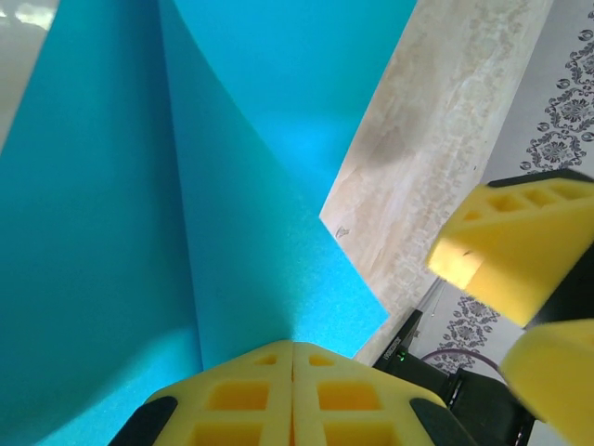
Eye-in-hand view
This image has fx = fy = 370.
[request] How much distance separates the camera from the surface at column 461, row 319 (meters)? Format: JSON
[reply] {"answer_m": 0.687}
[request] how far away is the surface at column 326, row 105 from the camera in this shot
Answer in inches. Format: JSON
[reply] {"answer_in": 4.3}
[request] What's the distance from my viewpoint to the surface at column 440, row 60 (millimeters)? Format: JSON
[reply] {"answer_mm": 179}
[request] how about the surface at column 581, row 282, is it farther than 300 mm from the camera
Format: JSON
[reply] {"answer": false}
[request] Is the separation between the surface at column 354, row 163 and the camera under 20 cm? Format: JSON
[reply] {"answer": true}
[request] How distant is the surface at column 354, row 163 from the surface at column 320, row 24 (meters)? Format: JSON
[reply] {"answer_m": 0.060}
